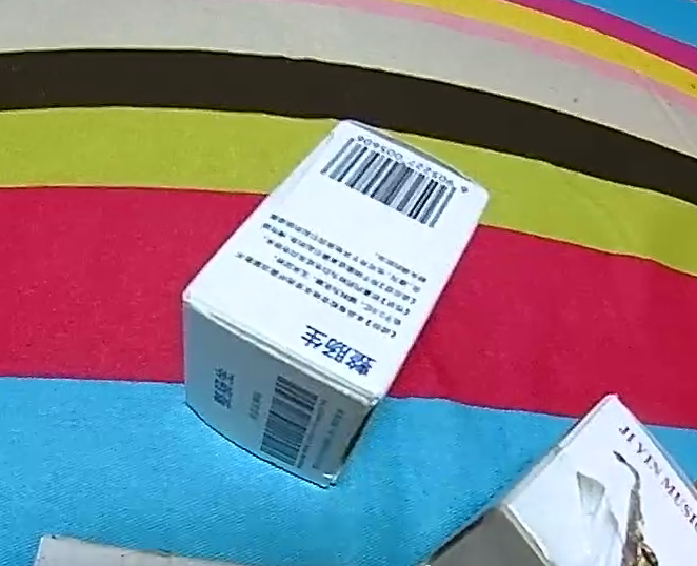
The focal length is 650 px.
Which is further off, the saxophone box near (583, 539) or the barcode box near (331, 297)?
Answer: the barcode box
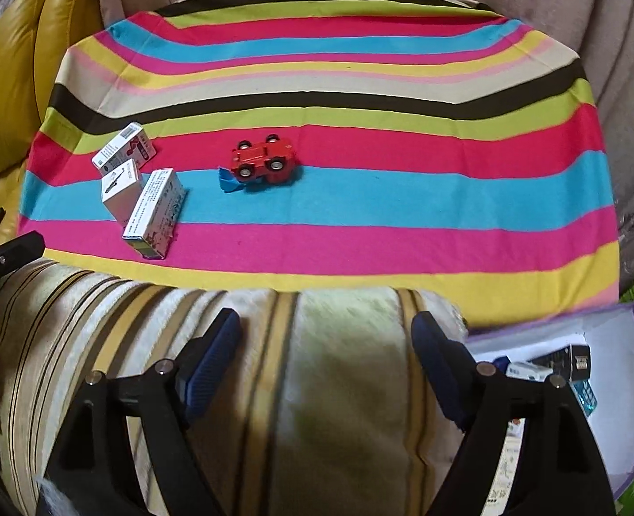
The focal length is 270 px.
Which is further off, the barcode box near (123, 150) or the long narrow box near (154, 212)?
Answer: the barcode box
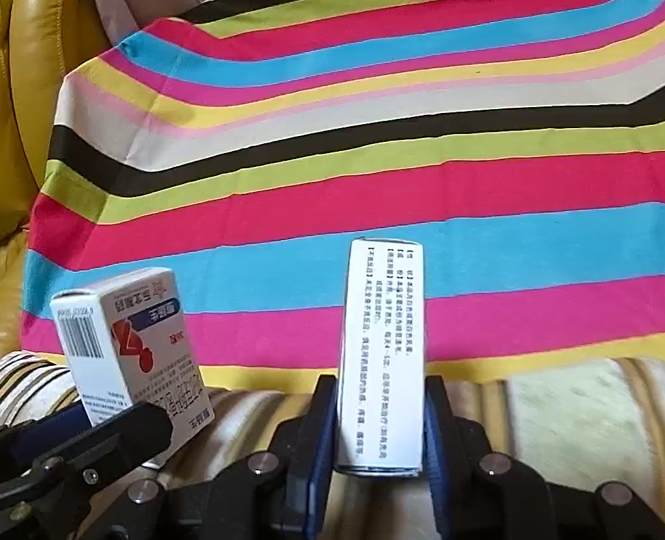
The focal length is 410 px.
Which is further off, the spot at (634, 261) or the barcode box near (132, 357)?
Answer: the spot at (634, 261)
